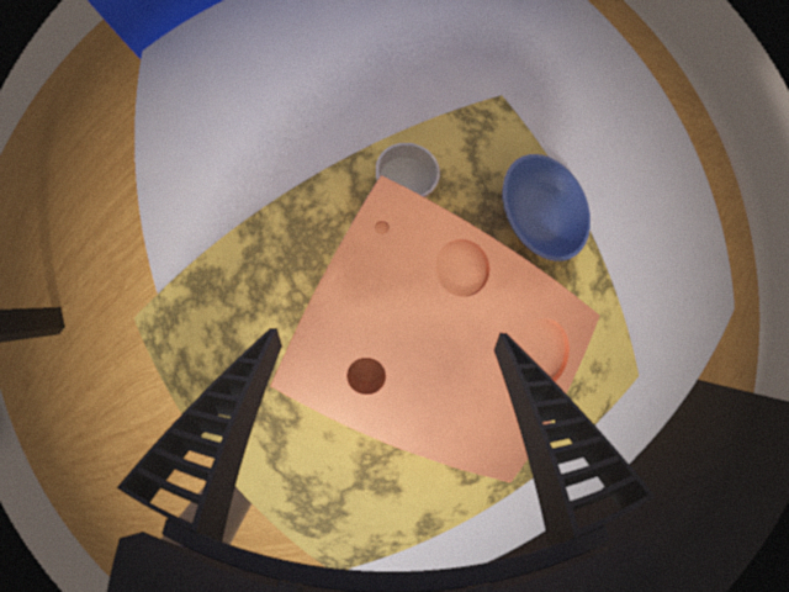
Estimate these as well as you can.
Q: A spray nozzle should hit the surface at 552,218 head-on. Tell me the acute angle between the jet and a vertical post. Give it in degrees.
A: 2
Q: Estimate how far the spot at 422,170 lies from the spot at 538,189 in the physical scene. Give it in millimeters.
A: 100
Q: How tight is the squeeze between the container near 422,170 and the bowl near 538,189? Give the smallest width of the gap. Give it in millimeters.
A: 46
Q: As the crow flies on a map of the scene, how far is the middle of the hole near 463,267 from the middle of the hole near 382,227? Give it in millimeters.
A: 48
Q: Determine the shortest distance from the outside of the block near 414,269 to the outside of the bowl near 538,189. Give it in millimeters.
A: 19
